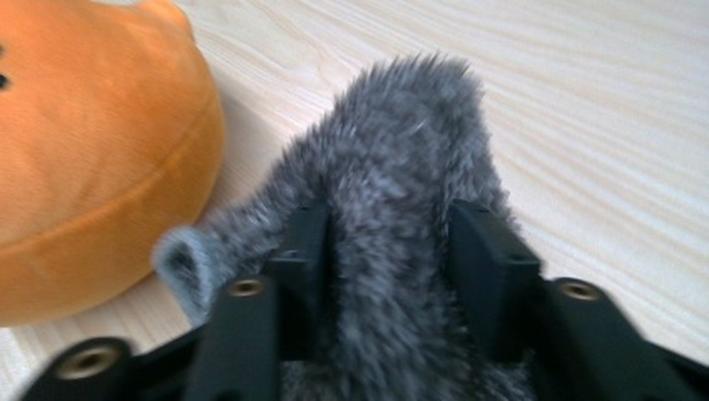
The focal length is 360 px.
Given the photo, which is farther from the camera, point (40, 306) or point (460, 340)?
point (40, 306)

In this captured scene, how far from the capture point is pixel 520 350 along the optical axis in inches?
2.83

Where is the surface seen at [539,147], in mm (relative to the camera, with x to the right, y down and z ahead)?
(96, -27, 187)

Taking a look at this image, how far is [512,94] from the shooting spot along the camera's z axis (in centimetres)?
20.9

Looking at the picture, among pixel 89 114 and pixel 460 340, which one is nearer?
pixel 460 340

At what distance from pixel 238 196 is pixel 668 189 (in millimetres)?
205

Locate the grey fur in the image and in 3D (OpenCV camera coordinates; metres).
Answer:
[402,126], at (0.013, -0.019, 0.096)

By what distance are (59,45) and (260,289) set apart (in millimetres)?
117

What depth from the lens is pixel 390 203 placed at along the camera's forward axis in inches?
3.47

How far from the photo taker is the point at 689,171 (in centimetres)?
17.6

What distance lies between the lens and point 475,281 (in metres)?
0.079

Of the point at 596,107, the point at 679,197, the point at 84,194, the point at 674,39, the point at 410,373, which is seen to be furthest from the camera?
the point at 674,39

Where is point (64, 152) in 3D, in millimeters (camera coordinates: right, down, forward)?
(-89, -15, 111)

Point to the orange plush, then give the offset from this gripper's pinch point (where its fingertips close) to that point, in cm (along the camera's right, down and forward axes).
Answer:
(91, 151), offset (-9.3, -2.2, 0.3)

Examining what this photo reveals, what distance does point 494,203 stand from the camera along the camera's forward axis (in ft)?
0.352

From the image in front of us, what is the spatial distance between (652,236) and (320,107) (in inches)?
6.79

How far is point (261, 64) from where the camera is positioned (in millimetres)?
230

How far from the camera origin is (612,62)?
222 mm

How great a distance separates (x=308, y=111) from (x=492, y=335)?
0.164 meters
